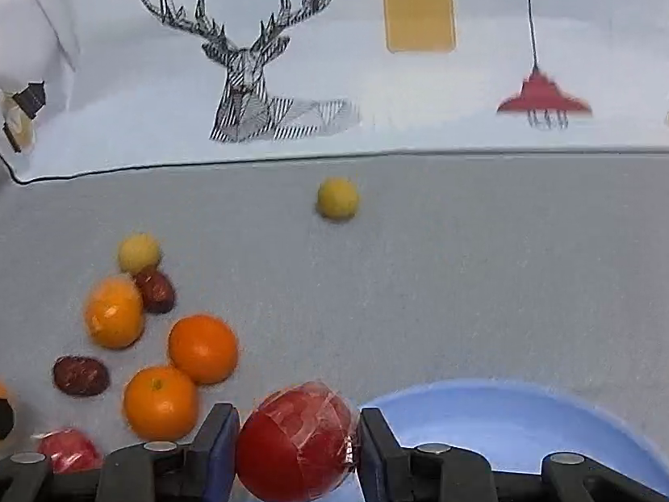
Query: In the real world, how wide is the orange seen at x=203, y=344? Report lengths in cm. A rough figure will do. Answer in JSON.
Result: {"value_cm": 4}
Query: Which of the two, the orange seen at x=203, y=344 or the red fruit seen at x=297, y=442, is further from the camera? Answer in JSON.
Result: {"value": "orange"}
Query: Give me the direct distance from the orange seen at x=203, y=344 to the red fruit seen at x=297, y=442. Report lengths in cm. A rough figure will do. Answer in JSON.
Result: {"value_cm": 18}
